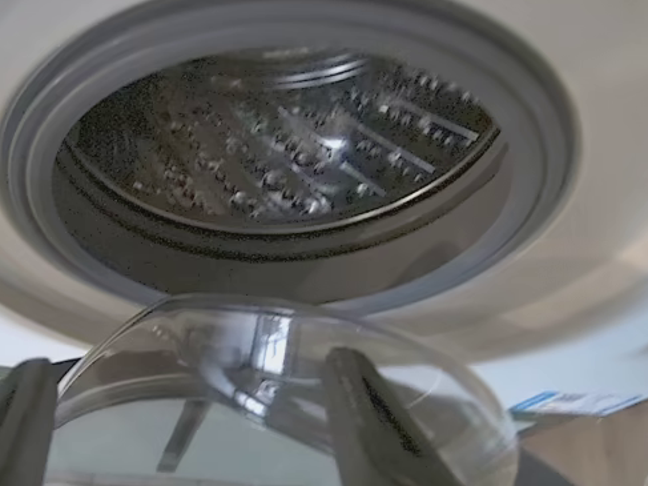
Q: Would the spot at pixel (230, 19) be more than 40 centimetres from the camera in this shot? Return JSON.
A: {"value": false}
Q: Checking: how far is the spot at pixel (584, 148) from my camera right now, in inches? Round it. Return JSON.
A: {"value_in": 14}
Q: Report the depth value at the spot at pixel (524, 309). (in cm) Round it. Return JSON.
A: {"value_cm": 51}
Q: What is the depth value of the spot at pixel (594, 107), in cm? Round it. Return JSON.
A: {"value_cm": 33}
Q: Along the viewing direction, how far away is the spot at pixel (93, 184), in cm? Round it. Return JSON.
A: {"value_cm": 41}
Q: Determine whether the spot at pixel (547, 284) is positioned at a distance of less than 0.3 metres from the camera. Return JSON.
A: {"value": false}
